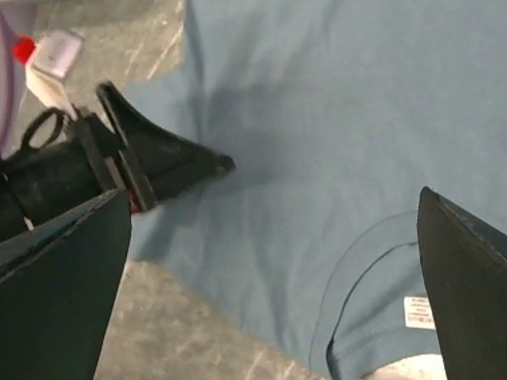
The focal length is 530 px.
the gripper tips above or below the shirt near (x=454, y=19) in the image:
Below.
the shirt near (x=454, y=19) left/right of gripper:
Right.
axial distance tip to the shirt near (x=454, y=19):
23.1cm.
